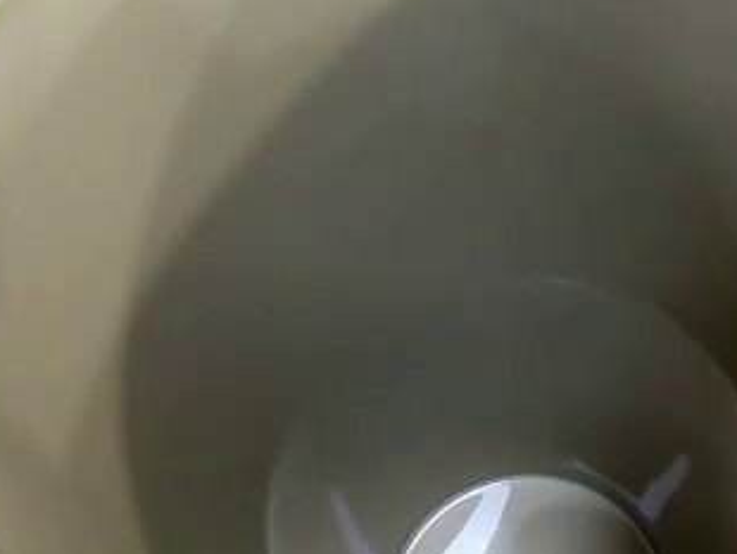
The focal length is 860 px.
> Any idea how far the spot at pixel 148,162 is from the spot at pixel 150,379? Report lengths in centimeters. Return JSON.
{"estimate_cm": 2.1}
> Give the depth of the spot at pixel 150,379 relative to the camera. Report lengths in centimeters. Return JSON.
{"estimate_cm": 8.2}
> What's the depth of the spot at pixel 10,167 in this frame? Report lengths in centimeters. Return JSON.
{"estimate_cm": 6.6}
> I want to know how far the spot at pixel 46,24 is from the camera. Report lengths in centimeters. Return JSON.
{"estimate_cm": 6.6}
> Where along the depth axis is the spot at pixel 148,162, counting from the camera? Report lengths in centimeters. Return JSON.
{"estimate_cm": 7.8}
> How far is the spot at pixel 46,24 from the spot at pixel 158,43? Report lengths in centimeters. Return JSON.
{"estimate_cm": 1.2}
> Camera-to-spot at pixel 158,43 range? Report lengths in centimeters. Return JSON.
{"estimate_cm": 7.5}
> Depth estimate for the spot at pixel 1,174, please. Report lengths in centimeters. Return JSON.
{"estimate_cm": 6.5}
